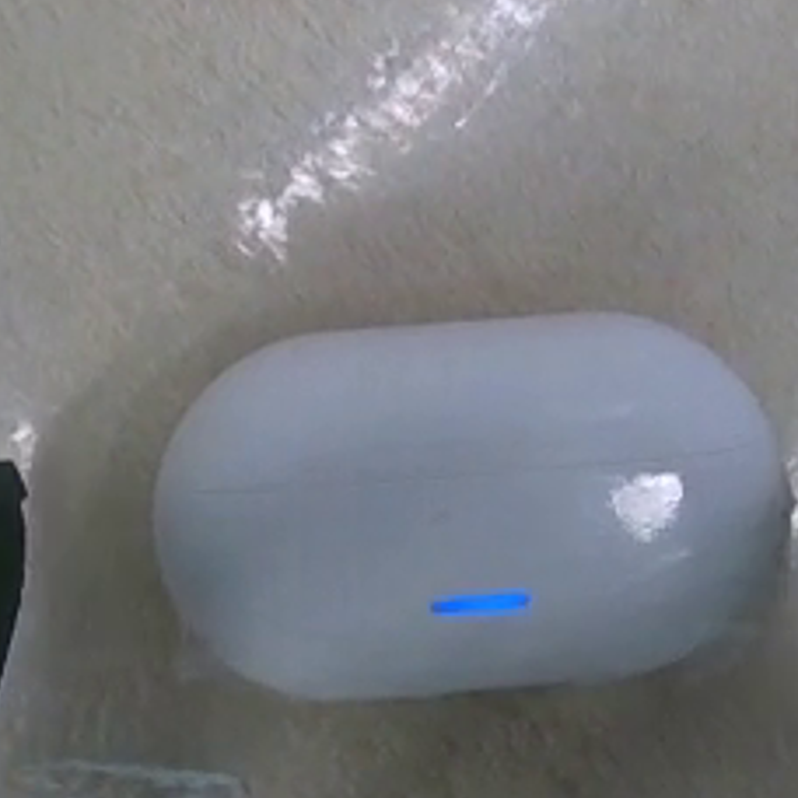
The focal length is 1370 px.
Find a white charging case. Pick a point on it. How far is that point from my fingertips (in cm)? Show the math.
Where the fingertips would meet: pixel (415, 502), depth ~ 14.8 cm
White charging case: pixel (505, 502), depth ~ 13.8 cm
Forward = object depth - fingertip depth = 13.8 - 14.8 = -1.0 cm
Right of the fingertips ~ 1.0 cm
Down from the fingertips ~ -0.2 cm
Straight-line distance = sqrt(forward**2 + right**2 + down**2) = sqrt((-1.0)**2 + 1.0**2 + (-0.2)**2) = 1.4 cm
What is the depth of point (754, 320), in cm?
16.4
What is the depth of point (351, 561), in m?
0.139
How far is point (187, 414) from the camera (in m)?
0.148
